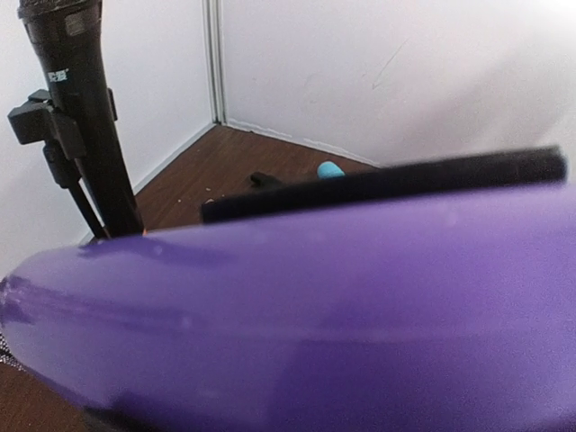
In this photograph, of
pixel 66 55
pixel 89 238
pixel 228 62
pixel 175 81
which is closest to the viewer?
pixel 66 55

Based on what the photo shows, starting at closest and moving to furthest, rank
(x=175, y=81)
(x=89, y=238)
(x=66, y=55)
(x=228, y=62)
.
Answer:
(x=66, y=55), (x=89, y=238), (x=175, y=81), (x=228, y=62)

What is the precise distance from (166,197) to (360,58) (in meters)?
0.471

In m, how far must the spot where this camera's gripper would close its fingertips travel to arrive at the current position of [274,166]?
0.547

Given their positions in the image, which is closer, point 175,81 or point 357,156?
point 175,81

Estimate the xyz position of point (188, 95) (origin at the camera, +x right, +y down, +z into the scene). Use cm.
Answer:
(-24.9, -30.0, 63.1)

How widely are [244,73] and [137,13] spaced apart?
0.308 m

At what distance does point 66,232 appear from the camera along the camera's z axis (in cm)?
42.8

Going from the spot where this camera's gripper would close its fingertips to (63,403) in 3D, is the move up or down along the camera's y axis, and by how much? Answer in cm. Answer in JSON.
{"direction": "down", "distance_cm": 18.1}

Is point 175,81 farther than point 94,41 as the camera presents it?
Yes

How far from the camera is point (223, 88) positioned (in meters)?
0.711

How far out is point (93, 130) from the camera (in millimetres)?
148

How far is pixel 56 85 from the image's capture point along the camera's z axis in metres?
0.117

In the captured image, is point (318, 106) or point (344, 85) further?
point (318, 106)

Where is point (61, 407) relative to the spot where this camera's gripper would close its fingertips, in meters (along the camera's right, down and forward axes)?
(-0.308, 0.185, 0.172)

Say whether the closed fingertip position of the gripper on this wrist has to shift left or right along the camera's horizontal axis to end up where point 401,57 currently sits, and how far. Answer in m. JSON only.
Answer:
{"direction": "right", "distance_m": 0.205}

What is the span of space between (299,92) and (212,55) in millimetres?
232

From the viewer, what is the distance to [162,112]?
0.573 m

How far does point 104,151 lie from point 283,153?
19.61 inches

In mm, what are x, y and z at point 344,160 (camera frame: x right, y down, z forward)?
(103, -138, 635)

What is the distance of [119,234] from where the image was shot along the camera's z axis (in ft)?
0.745

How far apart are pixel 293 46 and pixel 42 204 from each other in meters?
0.571

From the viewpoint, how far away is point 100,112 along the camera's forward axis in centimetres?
14.7

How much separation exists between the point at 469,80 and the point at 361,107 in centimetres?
24.0

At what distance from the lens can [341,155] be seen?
69.9 cm

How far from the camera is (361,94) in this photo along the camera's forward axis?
595 millimetres

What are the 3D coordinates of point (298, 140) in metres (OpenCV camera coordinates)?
(0.006, -0.213, 0.747)
